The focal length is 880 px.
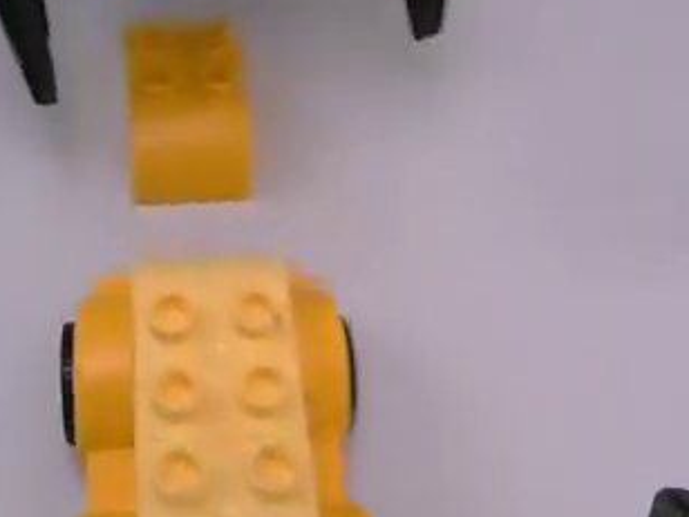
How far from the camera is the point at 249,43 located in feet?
0.891

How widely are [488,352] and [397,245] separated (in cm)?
3.7

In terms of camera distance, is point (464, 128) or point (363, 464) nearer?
point (363, 464)

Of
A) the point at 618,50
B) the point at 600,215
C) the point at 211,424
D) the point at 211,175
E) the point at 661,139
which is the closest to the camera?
the point at 211,424

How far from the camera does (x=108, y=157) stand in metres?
0.237

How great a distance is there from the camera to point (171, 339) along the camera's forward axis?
0.538 feet

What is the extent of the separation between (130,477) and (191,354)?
0.026 m

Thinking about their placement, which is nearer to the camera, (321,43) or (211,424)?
(211,424)

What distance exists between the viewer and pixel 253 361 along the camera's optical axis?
0.166 metres

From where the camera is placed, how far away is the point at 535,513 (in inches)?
7.94

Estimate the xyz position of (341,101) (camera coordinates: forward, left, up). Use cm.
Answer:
(26.4, 0.2, 4.7)

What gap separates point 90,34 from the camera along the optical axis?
263 mm

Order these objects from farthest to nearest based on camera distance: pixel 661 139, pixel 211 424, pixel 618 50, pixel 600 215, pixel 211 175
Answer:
pixel 618 50 > pixel 661 139 > pixel 600 215 > pixel 211 175 > pixel 211 424

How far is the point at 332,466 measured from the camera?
6.85 inches

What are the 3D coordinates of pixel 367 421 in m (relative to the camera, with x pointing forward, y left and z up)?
(0.207, -0.005, -0.037)

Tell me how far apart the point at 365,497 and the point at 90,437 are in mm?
63

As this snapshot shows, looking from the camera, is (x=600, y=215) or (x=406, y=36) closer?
(x=600, y=215)

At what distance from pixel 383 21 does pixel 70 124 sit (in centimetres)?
10.8

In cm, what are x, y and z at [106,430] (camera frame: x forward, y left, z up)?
(16.6, 4.6, -3.3)

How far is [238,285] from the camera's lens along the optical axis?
176 millimetres

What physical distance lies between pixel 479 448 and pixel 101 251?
103 millimetres

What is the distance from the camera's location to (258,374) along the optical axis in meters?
0.165

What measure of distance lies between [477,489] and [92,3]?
18.5 centimetres
